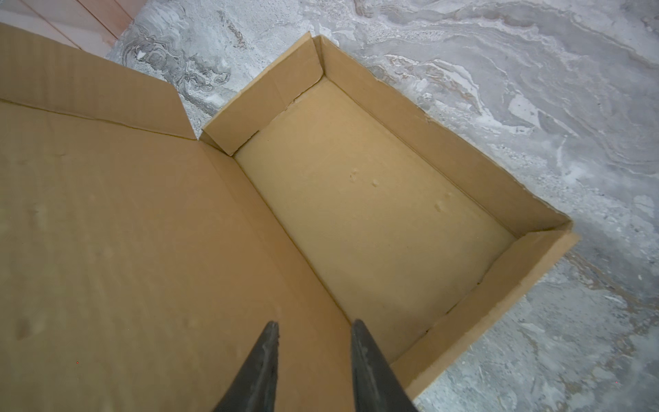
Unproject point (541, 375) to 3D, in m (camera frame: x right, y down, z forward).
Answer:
(0.165, 0.118, 0.167)

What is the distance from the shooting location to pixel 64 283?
9.0cm

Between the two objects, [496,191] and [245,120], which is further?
[245,120]

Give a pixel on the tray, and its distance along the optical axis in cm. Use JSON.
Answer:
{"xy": [374, 214], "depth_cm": 22.7}

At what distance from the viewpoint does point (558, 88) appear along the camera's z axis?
22.1cm

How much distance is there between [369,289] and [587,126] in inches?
9.32

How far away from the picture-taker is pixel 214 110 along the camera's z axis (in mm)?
335

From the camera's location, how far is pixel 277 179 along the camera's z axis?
10.48 inches

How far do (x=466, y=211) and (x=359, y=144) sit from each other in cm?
11.7

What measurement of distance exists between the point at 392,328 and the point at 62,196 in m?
0.231

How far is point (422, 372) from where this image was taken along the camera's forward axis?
13.7cm

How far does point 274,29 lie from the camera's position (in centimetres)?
35.3

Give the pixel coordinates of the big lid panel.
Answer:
(125,249)

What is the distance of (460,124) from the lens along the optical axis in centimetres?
23.5

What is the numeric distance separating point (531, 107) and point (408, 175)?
0.132 m

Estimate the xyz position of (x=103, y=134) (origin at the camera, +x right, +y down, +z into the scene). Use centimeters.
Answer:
(-15.0, -4.5, 16.6)

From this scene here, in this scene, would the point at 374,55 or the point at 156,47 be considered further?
the point at 156,47

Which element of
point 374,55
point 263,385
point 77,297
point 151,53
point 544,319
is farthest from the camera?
point 151,53

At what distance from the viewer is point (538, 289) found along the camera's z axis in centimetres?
18.1
